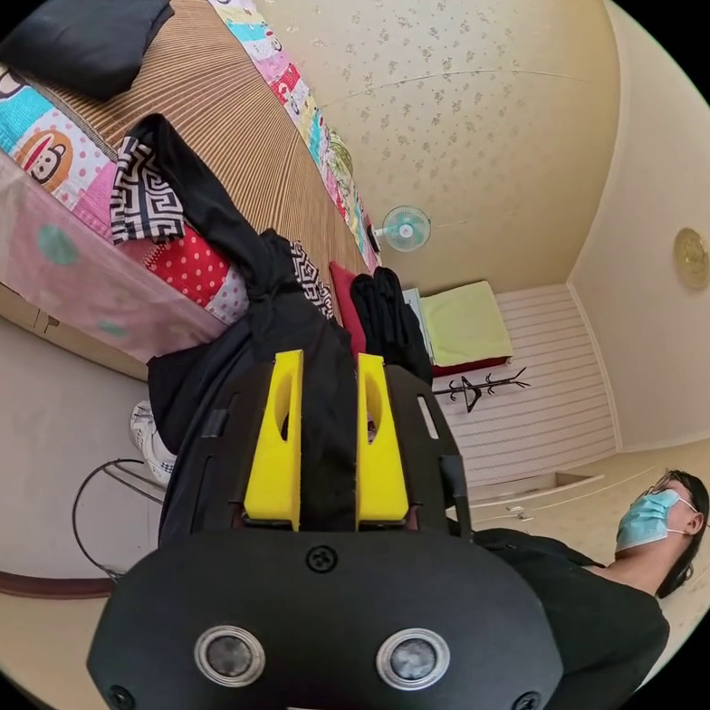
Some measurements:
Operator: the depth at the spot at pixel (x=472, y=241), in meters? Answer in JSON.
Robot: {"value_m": 2.58}
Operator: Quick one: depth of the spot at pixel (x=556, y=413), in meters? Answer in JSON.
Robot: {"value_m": 2.62}
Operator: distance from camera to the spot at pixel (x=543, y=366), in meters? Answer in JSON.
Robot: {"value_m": 2.85}
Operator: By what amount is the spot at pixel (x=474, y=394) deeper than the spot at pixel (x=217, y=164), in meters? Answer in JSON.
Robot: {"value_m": 2.56}
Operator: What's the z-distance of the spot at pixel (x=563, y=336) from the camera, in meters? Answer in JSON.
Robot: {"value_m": 2.87}
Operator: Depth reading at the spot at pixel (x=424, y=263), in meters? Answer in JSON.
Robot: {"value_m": 2.91}
